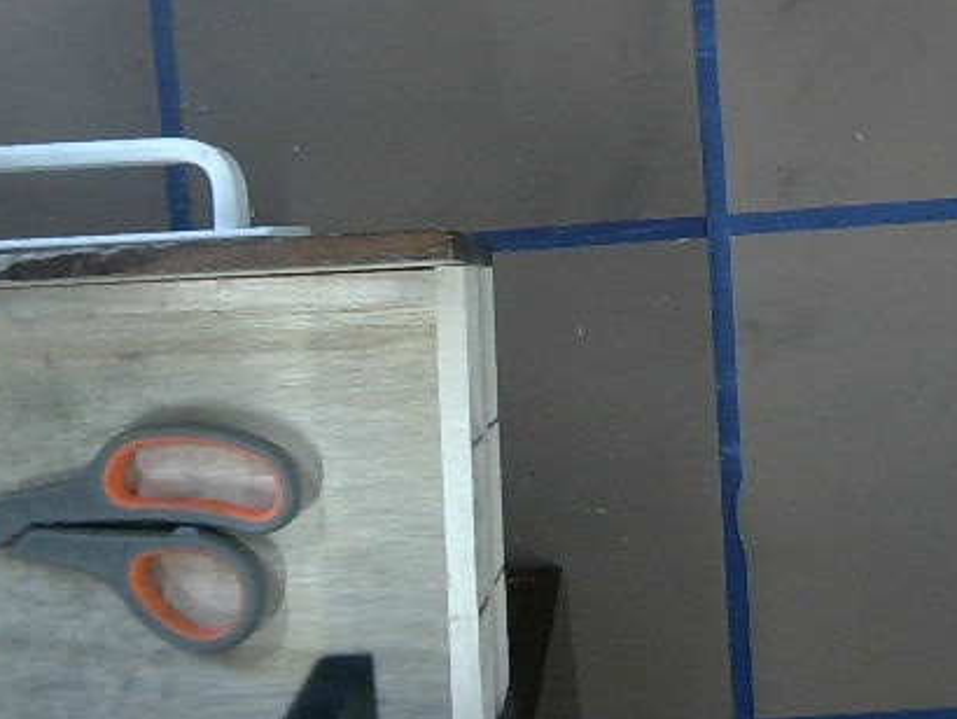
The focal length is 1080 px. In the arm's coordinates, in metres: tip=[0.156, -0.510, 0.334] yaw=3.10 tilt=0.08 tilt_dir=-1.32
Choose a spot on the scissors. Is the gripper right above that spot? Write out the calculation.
Scissors: pixel (138, 519)
Spot straight below the gripper: (664, 380)
Gap right in the picture: about -0.185 m
Gap up in the picture: about -0.030 m
Picture right, in the arm's axes = (cos(yaw), sin(yaw)) = (cos(3.10), sin(3.10)) = (-0.999, 0.042)
Picture up, in the arm's axes = (-sin(yaw), cos(yaw)) = (-0.042, -0.999)
Move = gap right * picture right + gap up * picture up = -0.185 * (-0.999, 0.042) + (-0.030) * (-0.042, -0.999) = (0.186, 0.022) m
Target = tip + move = (0.156, -0.510) + (0.186, 0.022) = (0.342, -0.488) m
Distance to move = sqrt(0.186^2 + 0.022^2) = 0.187 m
Lined up (within 0.02 m)? 0.187 >= 0.02, so no
